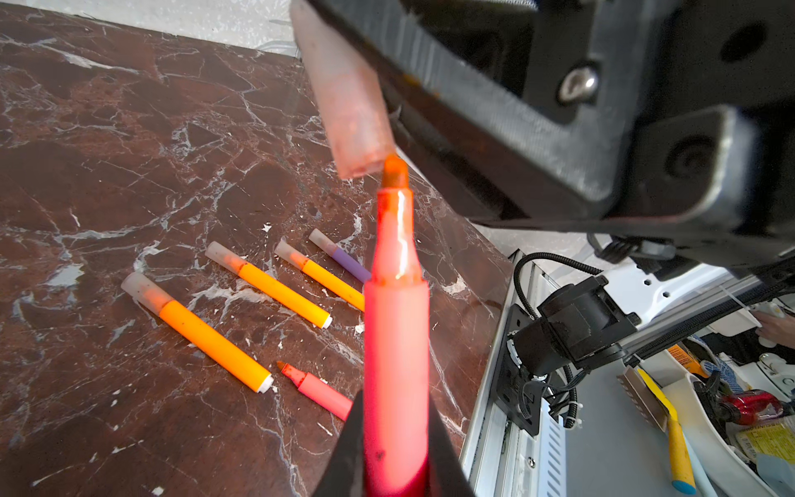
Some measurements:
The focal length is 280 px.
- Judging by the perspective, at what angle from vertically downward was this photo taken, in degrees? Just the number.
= 54
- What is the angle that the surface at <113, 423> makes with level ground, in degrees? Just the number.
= 0
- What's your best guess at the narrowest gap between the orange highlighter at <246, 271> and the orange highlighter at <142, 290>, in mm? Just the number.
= 51
